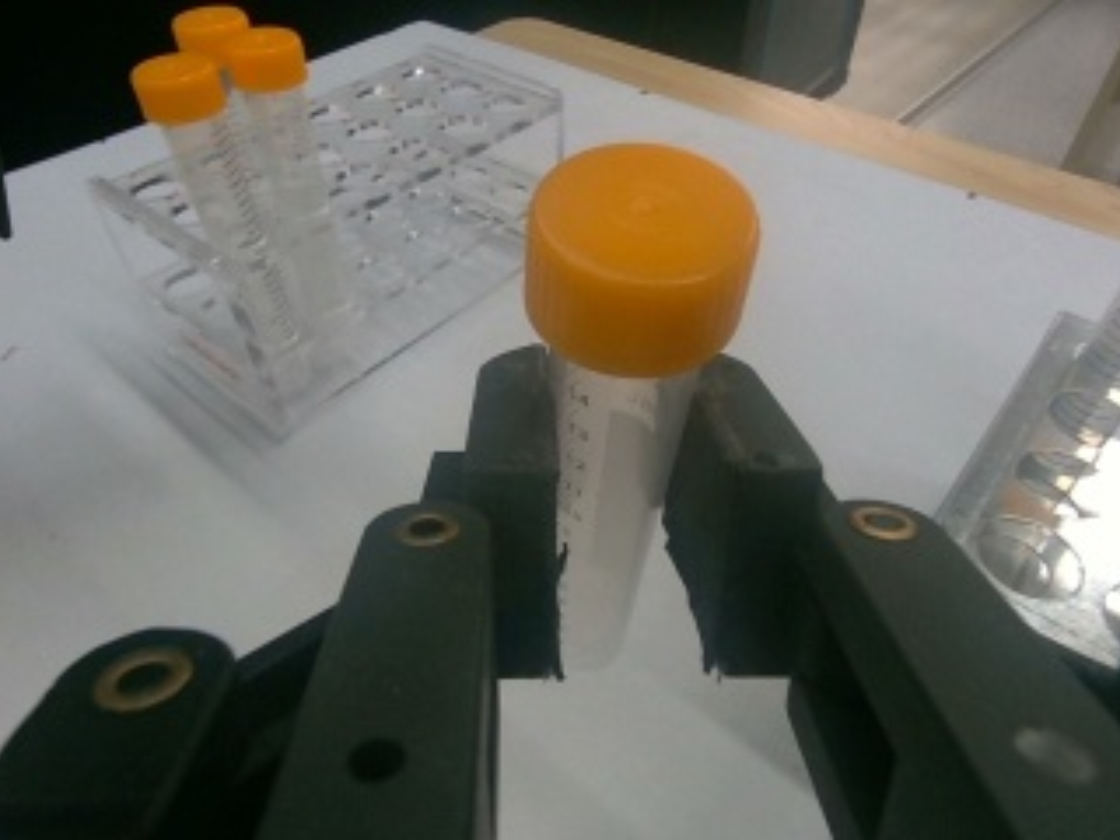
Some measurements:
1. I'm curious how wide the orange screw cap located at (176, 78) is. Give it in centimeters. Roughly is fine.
Approx. 2 centimeters.
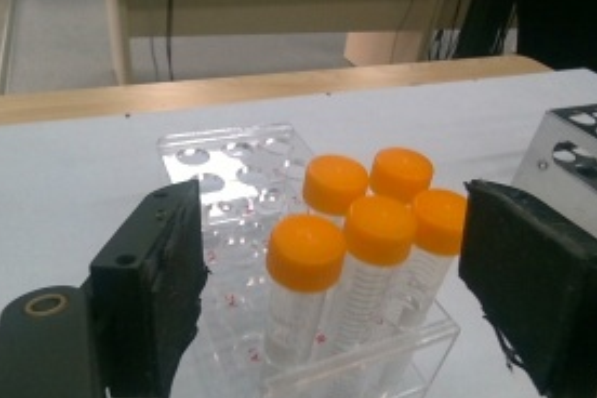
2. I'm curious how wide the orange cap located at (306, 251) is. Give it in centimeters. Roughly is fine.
Approx. 2 centimeters.
